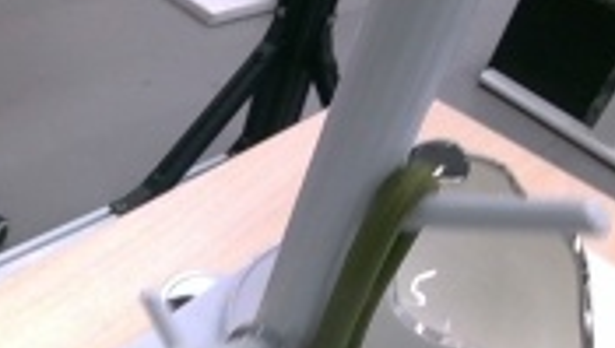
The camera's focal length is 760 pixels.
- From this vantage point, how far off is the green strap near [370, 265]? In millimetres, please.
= 172
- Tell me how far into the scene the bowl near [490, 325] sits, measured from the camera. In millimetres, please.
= 382
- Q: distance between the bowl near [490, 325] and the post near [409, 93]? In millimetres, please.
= 250
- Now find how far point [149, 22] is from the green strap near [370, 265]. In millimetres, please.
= 1851
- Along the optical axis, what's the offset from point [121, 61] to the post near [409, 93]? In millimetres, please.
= -1586
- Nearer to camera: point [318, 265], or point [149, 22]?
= point [318, 265]
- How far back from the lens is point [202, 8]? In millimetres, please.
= 1995
